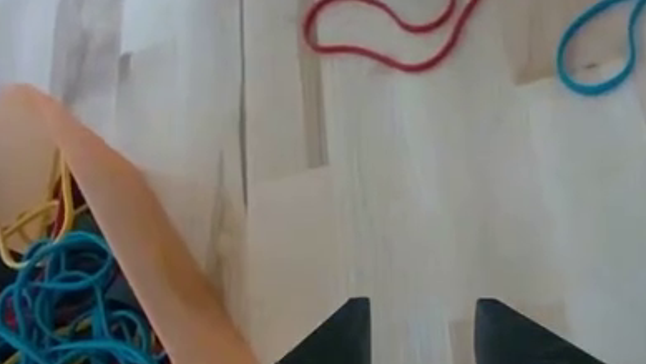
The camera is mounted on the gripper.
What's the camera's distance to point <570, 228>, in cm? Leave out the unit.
19.2
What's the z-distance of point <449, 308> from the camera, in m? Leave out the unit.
0.200
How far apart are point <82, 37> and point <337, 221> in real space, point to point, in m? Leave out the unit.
0.234
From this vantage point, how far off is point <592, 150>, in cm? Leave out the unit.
20.0
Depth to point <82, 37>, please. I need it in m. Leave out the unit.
0.368
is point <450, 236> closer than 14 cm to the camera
no
